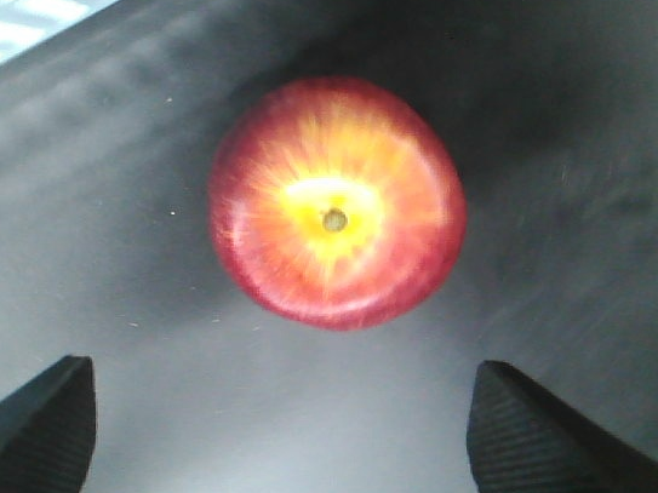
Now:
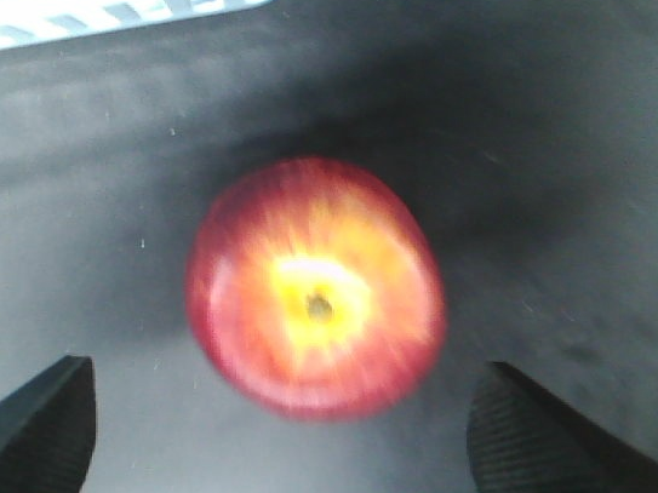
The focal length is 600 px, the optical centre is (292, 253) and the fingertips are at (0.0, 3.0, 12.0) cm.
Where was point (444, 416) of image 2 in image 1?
[502, 303]
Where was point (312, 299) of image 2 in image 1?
[326, 213]
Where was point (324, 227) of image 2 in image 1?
[318, 141]
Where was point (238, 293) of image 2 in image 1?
[254, 224]
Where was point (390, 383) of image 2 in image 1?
[418, 270]
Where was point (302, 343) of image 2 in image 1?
[326, 255]
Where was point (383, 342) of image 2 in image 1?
[401, 233]
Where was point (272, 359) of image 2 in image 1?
[301, 277]
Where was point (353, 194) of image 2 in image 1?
[340, 102]
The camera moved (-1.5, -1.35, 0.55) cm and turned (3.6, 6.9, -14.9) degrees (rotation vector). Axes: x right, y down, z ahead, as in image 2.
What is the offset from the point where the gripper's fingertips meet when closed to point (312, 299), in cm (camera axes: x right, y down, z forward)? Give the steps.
In image 1: (326, 213)
Lens distortion: small
Without the rotation = (326, 213) rotated by (-3.6, -6.9, 14.9) degrees = (259, 251)
Disparity in x = 259 - 312 = -53 px
Pixels from centre = 259 - 292 = -33 px
Depth = (focal length * move right - pixels from centre * move ahead) / disparity = (600 * (-1.5) - (-33) * 0.55) / (-53) = (-900 - (-18.15)) / (-53) = -881.85 / (-53) = 16.6 cm
Right of the camera = (x - centre x) * depth / focal length = (312 - 292) * 16.6 / 600 = 0.6 cm
Down from the camera = (y - centre y) * depth / focal length = (299 - 253) * 16.6 / 600 = 1.3 cm
From the fingertips = (right, down, depth) - fingertips = (0.6, 1.3, 16.6) - (0.0, 3.0, 12.0) = (0.6, -1.7, 4.6) cm
Between the fingers? no
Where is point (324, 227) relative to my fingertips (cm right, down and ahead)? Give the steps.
In image 1: (318, 141)
Lens distortion: small
Without the rotation = (318, 141) rotated by (-3.6, -6.9, 14.9) degrees = (269, 180)
Disparity in x = 269 - 324 = -55 px
Pixels from centre = 269 - 292 = -23 px
Depth = (focal length * move right - pixels from centre * move ahead) / disparity = (600 * (-1.5) - (-23) * 0.55) / (-55) = (-900 - (-12.65)) / (-55) = -887.35 / (-55) = 16.1 cm
Right of the camera = (x - centre x) * depth / focal length = (324 - 292) * 16.1 / 600 = 0.9 cm
Down from the camera = (y - centre y) * depth / focal length = (227 - 253) * 16.1 / 600 = -0.7 cm
From the fingertips = (right, down, depth) - fingertips = (0.9, -0.7, 16.1) - (0.0, 3.0, 12.0) = (0.9, -3.7, 4.1) cm
Between the fingers? no
